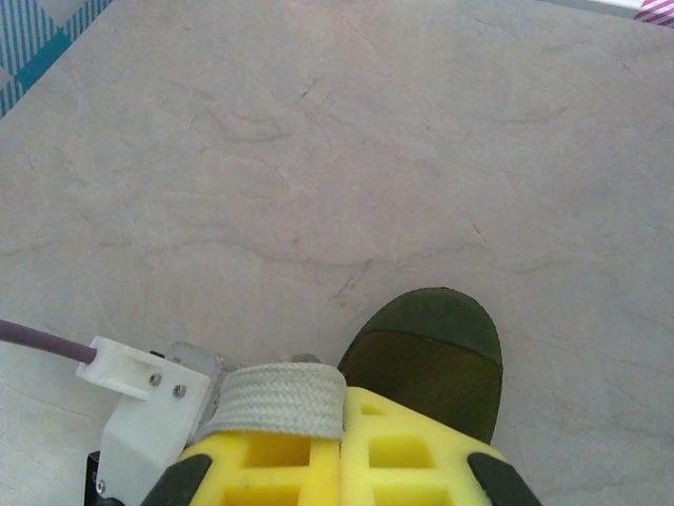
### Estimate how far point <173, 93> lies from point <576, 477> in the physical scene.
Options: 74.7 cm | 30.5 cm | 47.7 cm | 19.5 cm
47.7 cm

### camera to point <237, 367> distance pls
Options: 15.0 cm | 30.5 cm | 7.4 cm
30.5 cm

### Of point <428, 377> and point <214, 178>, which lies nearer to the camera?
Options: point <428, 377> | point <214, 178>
point <428, 377>

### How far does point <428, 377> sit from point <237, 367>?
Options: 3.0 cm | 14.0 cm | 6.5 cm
14.0 cm

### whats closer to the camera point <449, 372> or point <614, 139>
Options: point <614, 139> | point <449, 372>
point <449, 372>

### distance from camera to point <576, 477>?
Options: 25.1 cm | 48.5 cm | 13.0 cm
25.1 cm

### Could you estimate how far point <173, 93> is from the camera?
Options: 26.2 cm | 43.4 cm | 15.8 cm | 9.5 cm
43.4 cm

